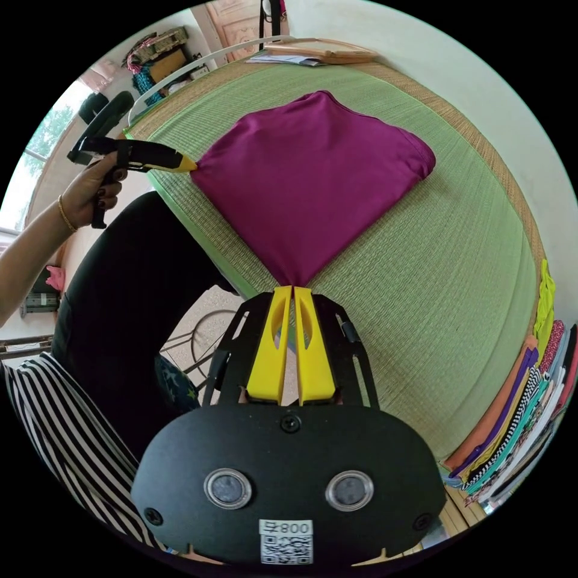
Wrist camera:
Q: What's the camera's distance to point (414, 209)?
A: 22.0 cm
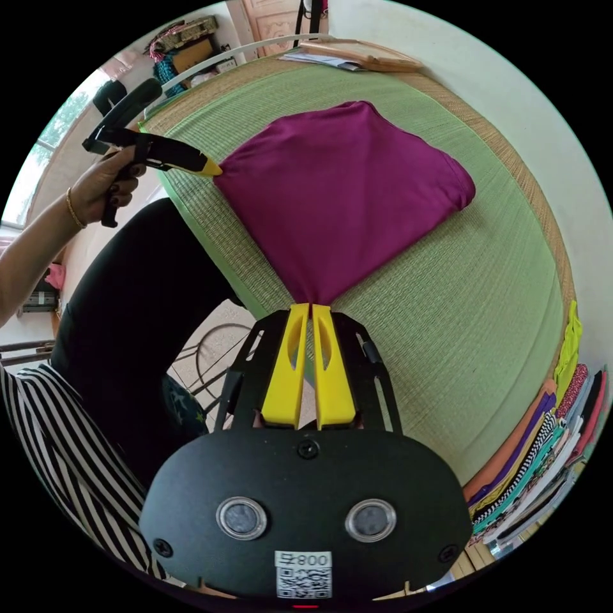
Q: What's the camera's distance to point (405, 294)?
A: 22.7 cm
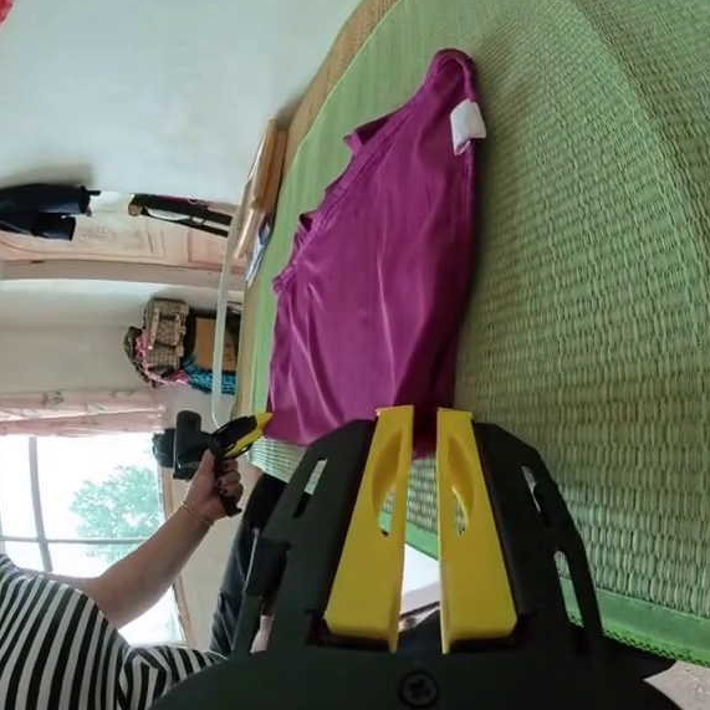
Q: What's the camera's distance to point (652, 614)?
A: 8.2 cm
